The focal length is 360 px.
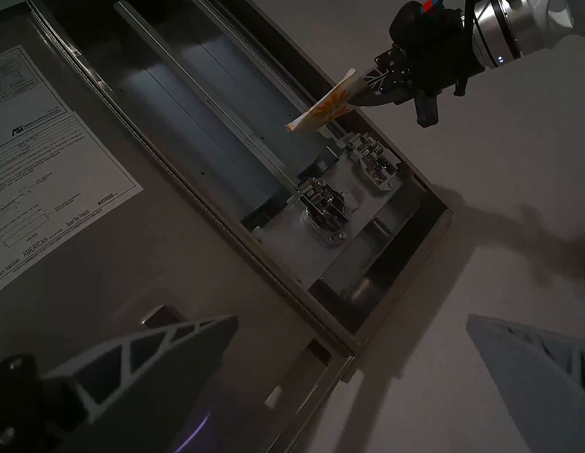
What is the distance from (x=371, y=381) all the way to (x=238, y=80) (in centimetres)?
53.5

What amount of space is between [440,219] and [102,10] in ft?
2.115

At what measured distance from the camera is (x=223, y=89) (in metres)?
0.614

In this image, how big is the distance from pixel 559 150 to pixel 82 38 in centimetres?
89.1

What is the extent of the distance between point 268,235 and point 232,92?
0.303m

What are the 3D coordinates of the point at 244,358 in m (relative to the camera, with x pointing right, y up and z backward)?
(-0.054, -0.144, -0.388)

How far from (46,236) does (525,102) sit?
0.789 metres

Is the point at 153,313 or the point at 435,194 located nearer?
the point at 153,313

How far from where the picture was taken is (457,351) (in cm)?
51.6

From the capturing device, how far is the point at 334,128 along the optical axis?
562 millimetres

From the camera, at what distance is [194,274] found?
0.405 metres

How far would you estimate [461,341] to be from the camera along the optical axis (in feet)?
1.724

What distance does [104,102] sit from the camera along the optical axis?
44.4cm

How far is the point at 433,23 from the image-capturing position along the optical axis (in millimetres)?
305

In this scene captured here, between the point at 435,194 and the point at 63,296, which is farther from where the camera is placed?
the point at 435,194

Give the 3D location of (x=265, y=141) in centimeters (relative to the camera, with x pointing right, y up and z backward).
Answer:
(-4.7, 14.3, -60.3)

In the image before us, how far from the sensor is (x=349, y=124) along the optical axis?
56.0 centimetres

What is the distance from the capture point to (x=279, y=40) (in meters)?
0.555

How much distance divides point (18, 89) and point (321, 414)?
0.548 meters

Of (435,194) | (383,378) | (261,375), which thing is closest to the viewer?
(261,375)

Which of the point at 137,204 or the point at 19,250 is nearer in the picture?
the point at 19,250

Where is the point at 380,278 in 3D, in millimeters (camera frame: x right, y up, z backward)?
(119, -72, -474)

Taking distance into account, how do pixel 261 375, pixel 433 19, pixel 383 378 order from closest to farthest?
1. pixel 433 19
2. pixel 261 375
3. pixel 383 378
